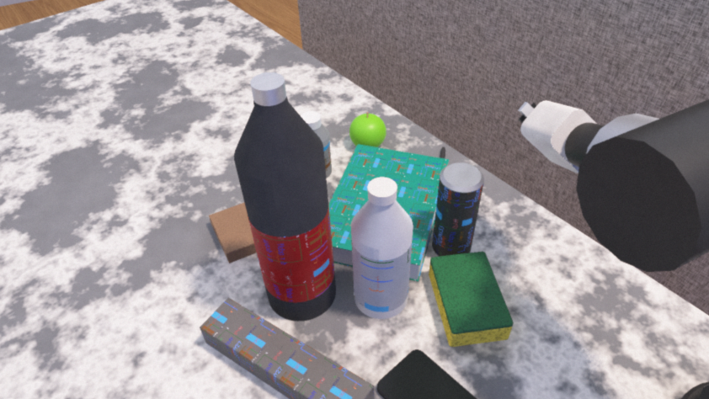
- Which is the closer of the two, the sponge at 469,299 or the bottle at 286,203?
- The bottle.
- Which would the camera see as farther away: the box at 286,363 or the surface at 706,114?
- The box at 286,363.
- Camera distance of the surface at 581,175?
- 16.8 inches.
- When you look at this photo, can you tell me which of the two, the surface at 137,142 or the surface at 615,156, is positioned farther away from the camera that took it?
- The surface at 137,142.
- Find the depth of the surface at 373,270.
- 22.9 inches.
